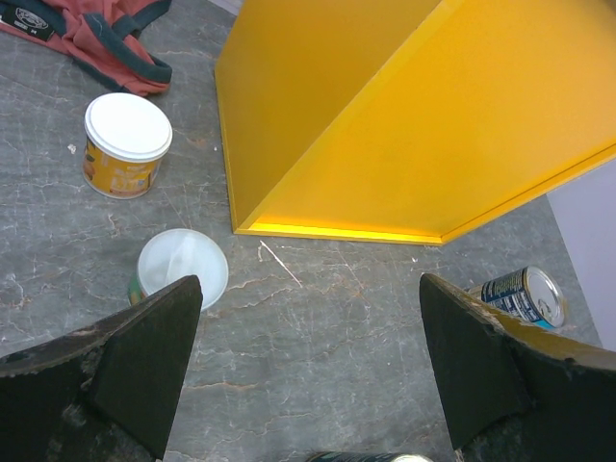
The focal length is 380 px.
Prompt: i need the depth for the red cloth at x=92, y=29
Report lengths in centimeters. Leave out the unit.
Response: 34.5

Prompt: Please tell me how long the white-lidded orange can at x=129, y=132 is. Report lengths in centimeters. Leave out the unit.
Response: 9.3

Prompt: How far is the white-lidded orange can at x=129, y=132 from where the picture was taken in centimeters? Leave out the unit.
Response: 30.5

Prompt: Any idea how far the red cloth at x=92, y=29 is from the white-lidded orange can at x=129, y=132 in centimeters? Leave out the unit.
Response: 12.6

